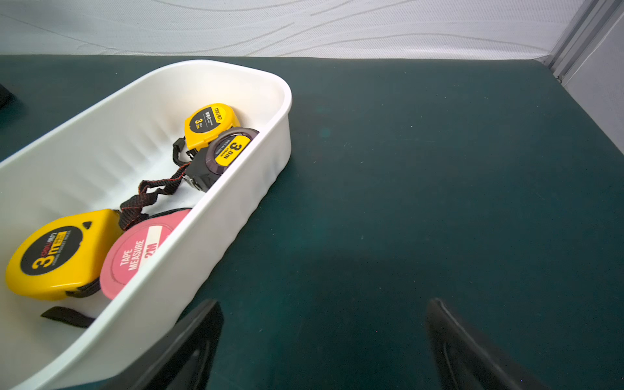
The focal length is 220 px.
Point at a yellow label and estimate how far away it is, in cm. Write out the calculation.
Position in the image: (237, 145)
Edges: (219, 164), (245, 136)
Apparent size = sqrt((245 - 219)**2 + (164 - 136)**2) = 38 px
Real size ~ 3.5 cm
Distance from the camera = focal length * real size / apparent size = 220 * 3.5 / 38 = 20.3 cm
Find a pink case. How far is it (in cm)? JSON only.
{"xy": [137, 244], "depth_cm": 16.1}
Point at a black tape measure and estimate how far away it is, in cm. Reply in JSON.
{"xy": [213, 159], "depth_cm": 19.8}
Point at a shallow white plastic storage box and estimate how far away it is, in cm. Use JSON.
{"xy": [79, 171], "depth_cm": 20.2}
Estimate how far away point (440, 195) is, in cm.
20.7
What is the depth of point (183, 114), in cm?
26.8
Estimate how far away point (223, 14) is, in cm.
36.1
